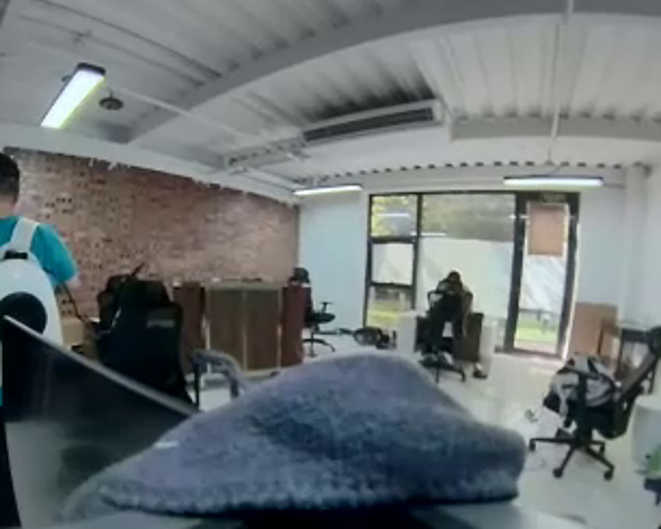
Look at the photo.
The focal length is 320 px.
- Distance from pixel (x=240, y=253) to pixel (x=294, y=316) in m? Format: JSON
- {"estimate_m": 2.28}
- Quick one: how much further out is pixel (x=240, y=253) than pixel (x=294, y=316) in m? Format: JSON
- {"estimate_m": 1.89}
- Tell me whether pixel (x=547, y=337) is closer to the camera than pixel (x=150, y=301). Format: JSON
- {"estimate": false}
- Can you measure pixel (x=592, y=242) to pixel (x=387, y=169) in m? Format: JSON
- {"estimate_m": 3.31}
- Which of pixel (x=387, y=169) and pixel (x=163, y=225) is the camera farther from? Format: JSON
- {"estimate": "pixel (x=387, y=169)"}
